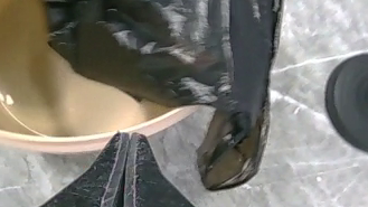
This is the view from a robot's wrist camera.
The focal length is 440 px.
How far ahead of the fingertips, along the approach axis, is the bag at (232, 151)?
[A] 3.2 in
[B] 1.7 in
B
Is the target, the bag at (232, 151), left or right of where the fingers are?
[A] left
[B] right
B
